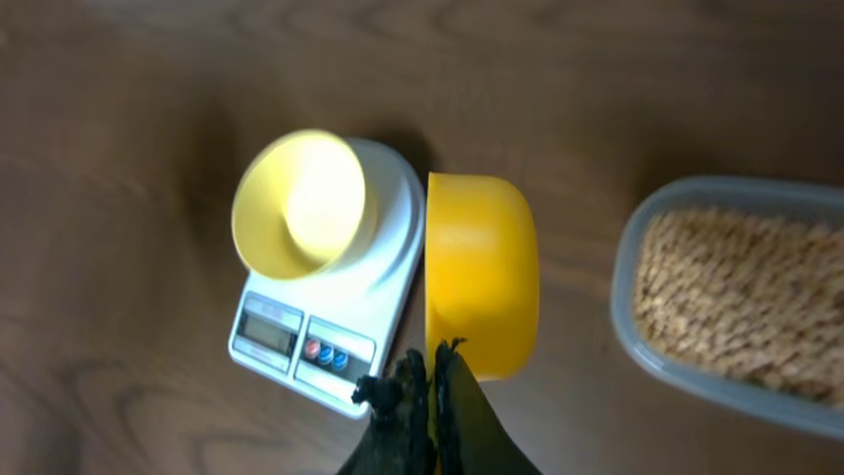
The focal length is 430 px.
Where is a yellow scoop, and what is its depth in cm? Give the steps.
Position in the image: (482, 255)
Opposite edges: (426, 276), (538, 276)
Size in the image = 538 - 426 = 112 px
Actual size ≈ 3.1 cm
Distance from the camera = focal length * actual size / size in the image = 430 * 3.1 / 112 = 11.9 cm
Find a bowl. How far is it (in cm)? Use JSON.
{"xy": [807, 203], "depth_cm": 23.2}
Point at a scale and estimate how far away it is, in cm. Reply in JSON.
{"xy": [314, 325], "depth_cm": 36.3}
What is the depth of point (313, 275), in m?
0.301
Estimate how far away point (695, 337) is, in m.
0.239
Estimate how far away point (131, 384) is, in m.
0.438
